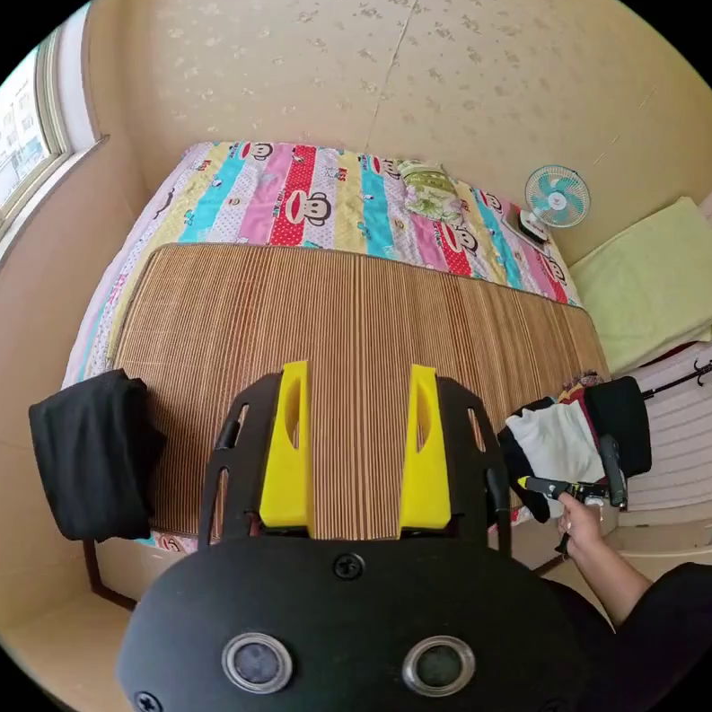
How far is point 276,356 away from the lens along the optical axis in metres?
0.628

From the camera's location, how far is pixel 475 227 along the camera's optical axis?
3.406 ft

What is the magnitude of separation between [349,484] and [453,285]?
2.390ft

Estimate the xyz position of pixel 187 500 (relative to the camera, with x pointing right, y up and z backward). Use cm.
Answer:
(-39.5, -32.8, -45.0)

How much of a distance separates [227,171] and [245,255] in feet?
1.857

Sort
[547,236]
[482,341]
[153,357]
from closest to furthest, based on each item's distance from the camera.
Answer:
[153,357], [482,341], [547,236]

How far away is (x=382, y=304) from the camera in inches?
29.41

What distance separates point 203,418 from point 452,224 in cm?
117.8

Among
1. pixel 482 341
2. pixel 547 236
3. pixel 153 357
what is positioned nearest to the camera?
pixel 153 357

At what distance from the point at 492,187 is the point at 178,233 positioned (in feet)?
5.190

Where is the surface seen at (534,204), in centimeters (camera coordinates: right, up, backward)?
(95.8, 83.9, -102.7)

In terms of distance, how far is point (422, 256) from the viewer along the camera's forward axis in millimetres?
878

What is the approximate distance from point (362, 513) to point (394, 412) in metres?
0.262

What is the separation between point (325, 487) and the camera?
531 mm

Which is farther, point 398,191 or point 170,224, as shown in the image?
point 398,191

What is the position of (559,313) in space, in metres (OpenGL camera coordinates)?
(0.962, 0.213, -0.960)

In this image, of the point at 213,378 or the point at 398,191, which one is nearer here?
the point at 213,378

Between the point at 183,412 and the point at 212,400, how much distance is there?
3.21 inches

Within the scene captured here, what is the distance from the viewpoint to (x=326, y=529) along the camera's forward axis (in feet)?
1.621

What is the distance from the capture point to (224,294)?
0.659 m

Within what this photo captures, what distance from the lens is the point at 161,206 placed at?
0.729 meters

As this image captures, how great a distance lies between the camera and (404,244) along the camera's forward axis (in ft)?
2.900
